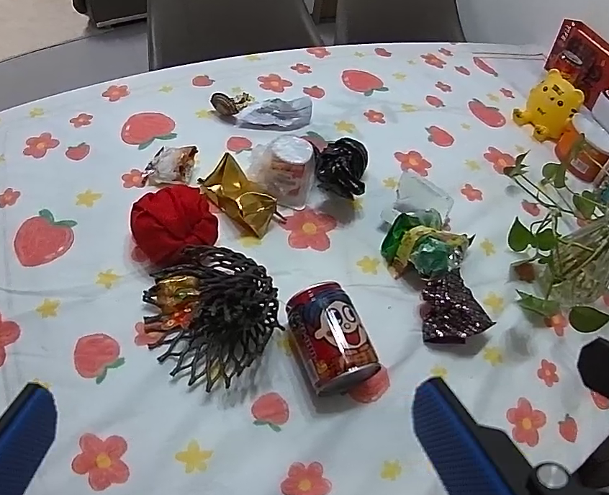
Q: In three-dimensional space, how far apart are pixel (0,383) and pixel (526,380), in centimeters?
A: 57
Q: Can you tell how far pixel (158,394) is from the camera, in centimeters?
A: 38
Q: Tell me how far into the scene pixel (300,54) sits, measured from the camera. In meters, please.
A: 0.77
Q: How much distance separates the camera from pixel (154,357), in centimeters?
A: 40
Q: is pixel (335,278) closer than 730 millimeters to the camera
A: yes
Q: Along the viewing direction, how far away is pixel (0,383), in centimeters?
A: 34
